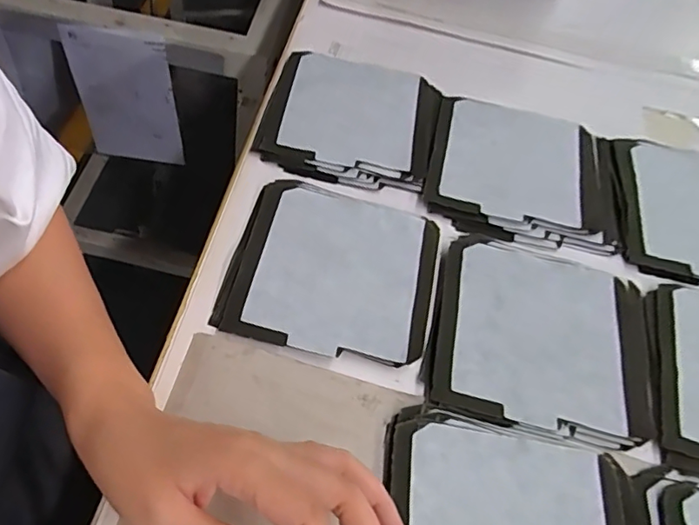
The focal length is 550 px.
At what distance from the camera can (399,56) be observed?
22.01 inches

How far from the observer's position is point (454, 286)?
0.40m

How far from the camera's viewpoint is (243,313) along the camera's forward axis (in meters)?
0.34

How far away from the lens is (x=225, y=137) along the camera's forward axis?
4.088ft

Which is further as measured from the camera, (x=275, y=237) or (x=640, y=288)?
(x=640, y=288)

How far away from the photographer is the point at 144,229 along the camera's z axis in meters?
1.05

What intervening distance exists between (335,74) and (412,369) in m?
0.28

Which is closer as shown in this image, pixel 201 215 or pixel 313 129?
pixel 313 129

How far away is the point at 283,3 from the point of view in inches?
31.67

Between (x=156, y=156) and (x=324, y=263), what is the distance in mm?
553

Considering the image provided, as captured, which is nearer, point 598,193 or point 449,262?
point 449,262

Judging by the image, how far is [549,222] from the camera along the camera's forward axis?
449mm

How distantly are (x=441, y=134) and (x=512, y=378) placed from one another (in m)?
0.22

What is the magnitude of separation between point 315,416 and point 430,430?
6.7 centimetres

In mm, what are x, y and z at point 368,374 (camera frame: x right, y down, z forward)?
(10, 71, 345)

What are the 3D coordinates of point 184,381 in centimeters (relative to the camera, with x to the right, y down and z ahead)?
(-10.1, 7.2, 31.8)

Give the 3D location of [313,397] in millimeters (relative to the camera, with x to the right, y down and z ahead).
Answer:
(-23, 83, 328)

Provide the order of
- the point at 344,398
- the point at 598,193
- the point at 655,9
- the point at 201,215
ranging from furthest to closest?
the point at 201,215 > the point at 655,9 > the point at 598,193 > the point at 344,398

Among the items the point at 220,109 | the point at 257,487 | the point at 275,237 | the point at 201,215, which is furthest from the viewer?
the point at 220,109

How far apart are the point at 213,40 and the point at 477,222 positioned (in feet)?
1.46

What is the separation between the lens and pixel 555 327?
39.1 cm

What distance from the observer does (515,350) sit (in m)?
0.37

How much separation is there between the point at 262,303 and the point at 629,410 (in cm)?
23.6
